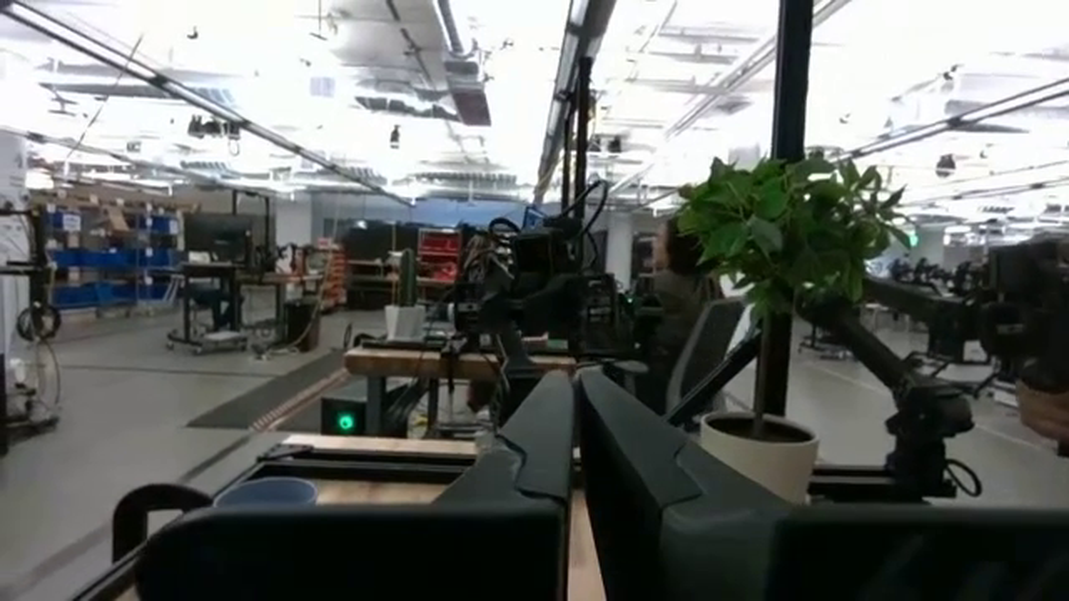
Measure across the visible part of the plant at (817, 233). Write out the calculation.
Actual size ≈ 21.4 cm
Endpoints: (700, 240), (900, 229)
Apparent size = √((900 − 700)² + (240 − 229)²) = 200 px
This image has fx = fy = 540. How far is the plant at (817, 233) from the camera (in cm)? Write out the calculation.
Distance = focal length × actual size ÷ apparent size = 540 × 21.4 ÷ 200 = 57.8 cm
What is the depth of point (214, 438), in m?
3.09
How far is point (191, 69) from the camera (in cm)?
471.9
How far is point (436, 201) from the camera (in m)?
5.49
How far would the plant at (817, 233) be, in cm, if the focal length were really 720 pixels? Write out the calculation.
Distance = focal length × actual size ÷ apparent size = 720 × 21.4 ÷ 200 = 77.0 cm
